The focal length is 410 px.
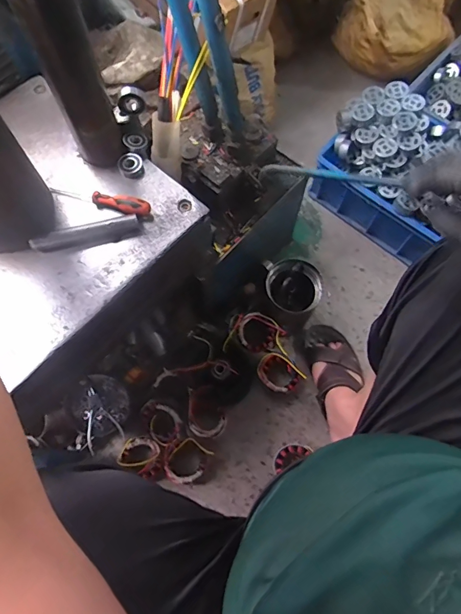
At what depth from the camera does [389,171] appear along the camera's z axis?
0.957 m

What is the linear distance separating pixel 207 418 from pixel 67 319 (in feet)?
1.502

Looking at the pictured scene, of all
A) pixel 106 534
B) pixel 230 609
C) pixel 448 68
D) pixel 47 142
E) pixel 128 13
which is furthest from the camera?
pixel 448 68

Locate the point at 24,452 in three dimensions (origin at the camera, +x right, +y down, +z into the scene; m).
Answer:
(-0.126, 0.090, 0.251)

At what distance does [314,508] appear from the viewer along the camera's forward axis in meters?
0.386

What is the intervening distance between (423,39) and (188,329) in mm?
1052

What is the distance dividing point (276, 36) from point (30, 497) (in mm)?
1451

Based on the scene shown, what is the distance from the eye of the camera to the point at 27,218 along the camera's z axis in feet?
1.745

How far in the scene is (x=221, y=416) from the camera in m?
0.894

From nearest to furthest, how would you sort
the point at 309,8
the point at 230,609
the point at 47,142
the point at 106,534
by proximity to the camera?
the point at 230,609 → the point at 106,534 → the point at 47,142 → the point at 309,8

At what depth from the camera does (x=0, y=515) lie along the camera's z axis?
198mm

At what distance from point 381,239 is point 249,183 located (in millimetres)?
485

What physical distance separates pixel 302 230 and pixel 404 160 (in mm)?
283

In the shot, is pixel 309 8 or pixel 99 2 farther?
pixel 309 8

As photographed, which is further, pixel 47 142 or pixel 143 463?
pixel 143 463

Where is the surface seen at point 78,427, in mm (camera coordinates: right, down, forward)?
(-307, 244, 829)

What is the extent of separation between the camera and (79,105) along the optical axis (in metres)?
0.509

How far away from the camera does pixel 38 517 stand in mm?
225

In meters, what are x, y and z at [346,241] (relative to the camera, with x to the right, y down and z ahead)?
(0.307, -0.174, 1.080)

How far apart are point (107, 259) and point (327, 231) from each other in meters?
0.699

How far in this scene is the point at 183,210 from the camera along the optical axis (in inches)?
22.74

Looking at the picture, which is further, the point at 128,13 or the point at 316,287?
the point at 128,13

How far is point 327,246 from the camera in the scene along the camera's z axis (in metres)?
1.075
